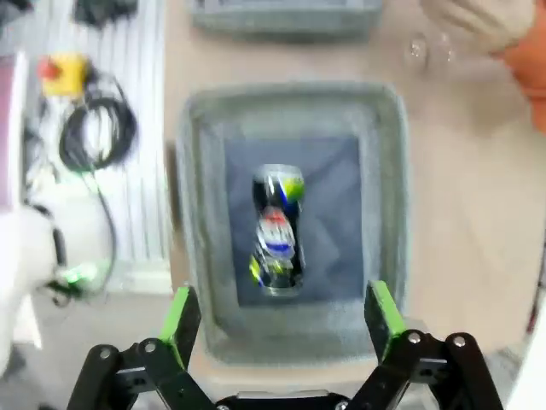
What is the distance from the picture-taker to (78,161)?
1.584 feet

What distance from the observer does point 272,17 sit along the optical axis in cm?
27.3

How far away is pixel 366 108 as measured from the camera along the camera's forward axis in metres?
0.340

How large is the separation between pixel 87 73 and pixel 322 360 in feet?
2.006

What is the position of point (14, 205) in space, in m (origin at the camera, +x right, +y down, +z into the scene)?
(-0.517, -0.013, 0.466)

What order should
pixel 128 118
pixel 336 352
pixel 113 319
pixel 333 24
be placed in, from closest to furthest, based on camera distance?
pixel 333 24, pixel 336 352, pixel 128 118, pixel 113 319

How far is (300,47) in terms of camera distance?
34.9 centimetres

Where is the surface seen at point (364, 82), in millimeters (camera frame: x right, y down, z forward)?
(87, -124, 271)

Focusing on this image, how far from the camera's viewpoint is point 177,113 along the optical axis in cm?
36.3

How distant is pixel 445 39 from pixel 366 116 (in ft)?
0.606

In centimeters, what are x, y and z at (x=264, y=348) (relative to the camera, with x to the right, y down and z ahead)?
(-1.0, 16.2, 34.4)

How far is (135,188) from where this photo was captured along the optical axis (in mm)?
514

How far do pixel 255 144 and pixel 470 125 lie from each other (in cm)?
29.8

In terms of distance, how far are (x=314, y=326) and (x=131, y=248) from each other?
14.01 inches

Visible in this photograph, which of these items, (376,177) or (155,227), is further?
(155,227)

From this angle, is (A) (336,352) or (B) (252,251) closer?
(A) (336,352)

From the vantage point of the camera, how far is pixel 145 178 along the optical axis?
51.3 cm

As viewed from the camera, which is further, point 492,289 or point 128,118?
point 128,118

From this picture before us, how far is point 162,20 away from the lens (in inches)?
18.77

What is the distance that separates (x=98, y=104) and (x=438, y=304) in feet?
2.146

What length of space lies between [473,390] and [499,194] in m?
0.420

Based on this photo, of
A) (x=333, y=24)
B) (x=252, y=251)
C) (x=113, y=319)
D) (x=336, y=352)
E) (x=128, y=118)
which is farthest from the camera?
(x=113, y=319)

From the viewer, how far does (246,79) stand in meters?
0.356
